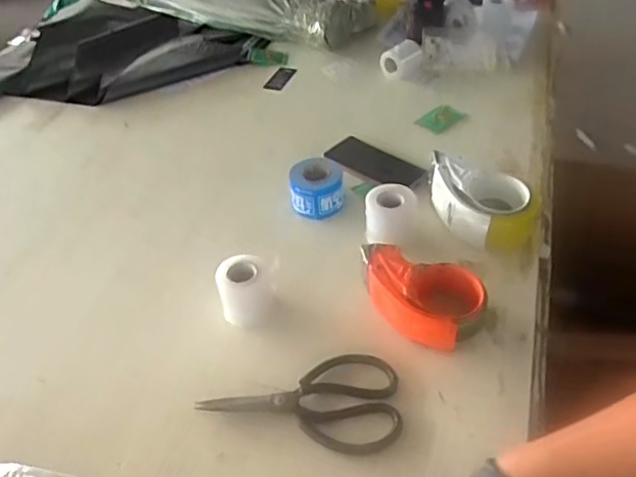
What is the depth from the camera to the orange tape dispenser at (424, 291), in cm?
69.2
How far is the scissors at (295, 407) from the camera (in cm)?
62.1
